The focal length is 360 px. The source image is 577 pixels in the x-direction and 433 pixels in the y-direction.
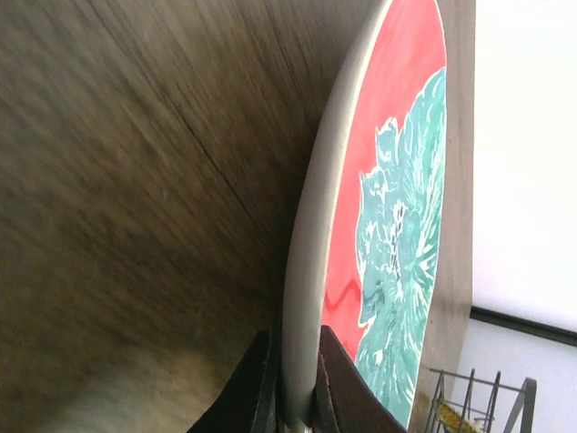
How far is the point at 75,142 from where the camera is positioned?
0.214 ft

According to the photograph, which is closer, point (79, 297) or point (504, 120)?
point (79, 297)

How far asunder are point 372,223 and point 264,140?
0.07 meters

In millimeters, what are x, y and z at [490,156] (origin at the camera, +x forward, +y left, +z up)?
(539, -308, 91)

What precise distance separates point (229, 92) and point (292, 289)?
56 mm

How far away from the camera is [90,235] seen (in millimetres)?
70

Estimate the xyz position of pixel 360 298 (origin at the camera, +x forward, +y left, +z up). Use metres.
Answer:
(0.160, -0.033, -0.037)

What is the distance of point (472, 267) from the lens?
0.83m

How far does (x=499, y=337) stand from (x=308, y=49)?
1063 mm

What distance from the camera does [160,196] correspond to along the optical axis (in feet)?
0.27

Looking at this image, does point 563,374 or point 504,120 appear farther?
point 563,374

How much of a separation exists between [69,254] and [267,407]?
4.6cm

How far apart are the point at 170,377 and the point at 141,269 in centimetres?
3.3

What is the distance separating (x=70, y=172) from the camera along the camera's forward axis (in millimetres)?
65

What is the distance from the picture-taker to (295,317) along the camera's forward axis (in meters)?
0.07

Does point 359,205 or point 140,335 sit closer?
point 140,335

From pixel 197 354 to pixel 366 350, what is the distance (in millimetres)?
100

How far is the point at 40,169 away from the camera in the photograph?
61 millimetres

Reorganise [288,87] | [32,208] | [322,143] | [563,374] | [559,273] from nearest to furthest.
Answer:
[32,208] → [322,143] → [288,87] → [559,273] → [563,374]

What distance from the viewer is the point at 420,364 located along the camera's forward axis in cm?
41.7

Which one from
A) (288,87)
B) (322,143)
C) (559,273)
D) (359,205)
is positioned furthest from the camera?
(559,273)

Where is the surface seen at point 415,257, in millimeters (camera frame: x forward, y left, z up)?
(215, -77, -25)

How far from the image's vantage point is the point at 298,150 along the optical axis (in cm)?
12.8
